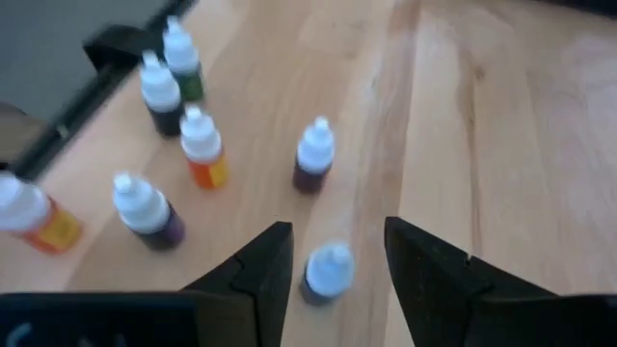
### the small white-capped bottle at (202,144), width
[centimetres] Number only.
1.7

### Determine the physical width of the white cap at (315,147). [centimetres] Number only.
1.6

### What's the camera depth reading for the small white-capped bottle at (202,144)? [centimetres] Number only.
13.8

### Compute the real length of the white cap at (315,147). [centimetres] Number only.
2.5

